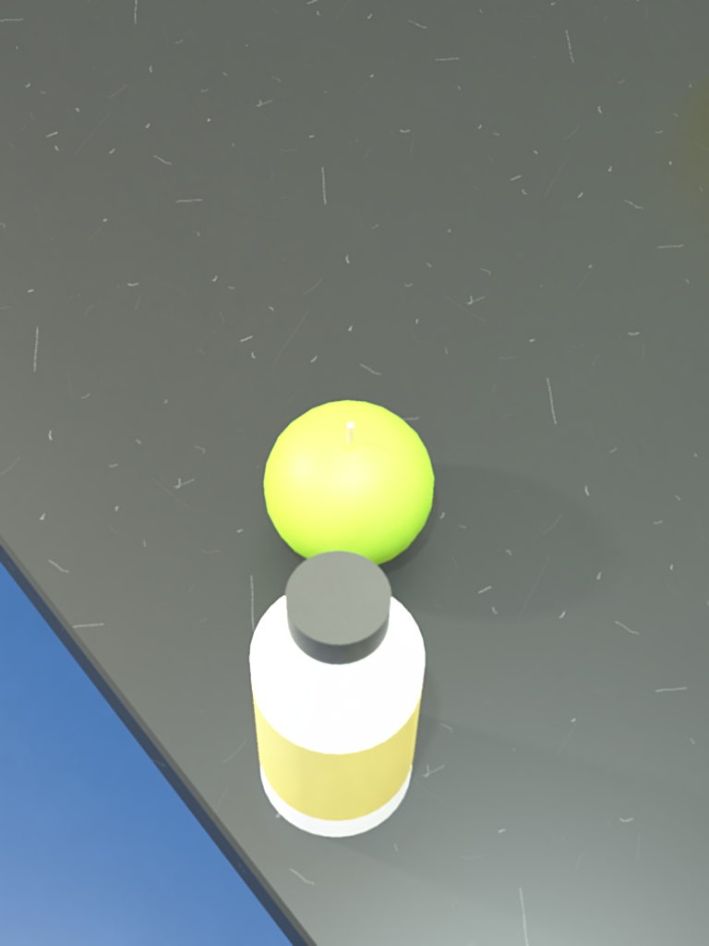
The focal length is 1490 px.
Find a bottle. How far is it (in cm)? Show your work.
Location: (337, 696)
Opposite edges: (253, 686), (419, 700)
Size in pixels = sqrt((419 - 253)^2 + (700 - 686)^2) = 167 px
Real size: about 5.0 cm
Depth = focal length * real size / size in pixels = 1490 * 5.0 / 167 = 44.6 cm
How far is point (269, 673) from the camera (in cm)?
44.0
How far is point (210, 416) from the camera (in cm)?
60.3
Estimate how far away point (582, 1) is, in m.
0.744
